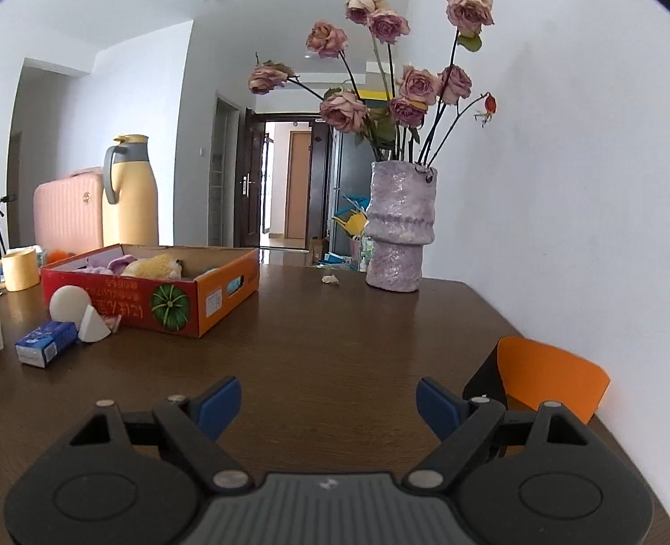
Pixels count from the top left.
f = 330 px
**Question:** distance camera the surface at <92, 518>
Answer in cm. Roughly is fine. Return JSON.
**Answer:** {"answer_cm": 4}

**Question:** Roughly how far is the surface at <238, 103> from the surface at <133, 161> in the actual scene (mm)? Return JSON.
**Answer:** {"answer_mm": 4031}

